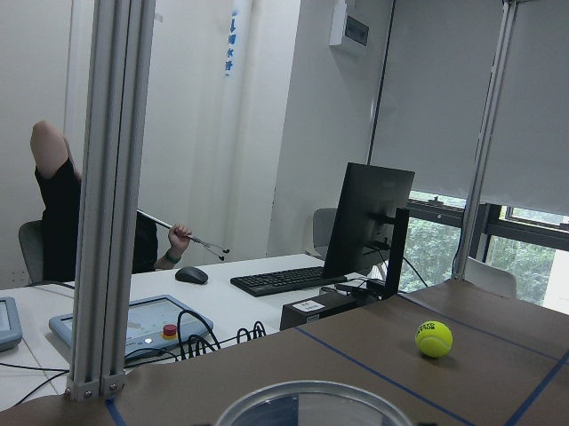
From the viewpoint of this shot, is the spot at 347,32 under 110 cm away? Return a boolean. False
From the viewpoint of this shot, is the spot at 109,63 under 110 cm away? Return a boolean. True
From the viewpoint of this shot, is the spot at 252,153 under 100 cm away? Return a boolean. False
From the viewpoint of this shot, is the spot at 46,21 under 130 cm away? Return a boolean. False
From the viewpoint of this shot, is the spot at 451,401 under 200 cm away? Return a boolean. True
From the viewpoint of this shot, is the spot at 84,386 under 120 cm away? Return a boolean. True
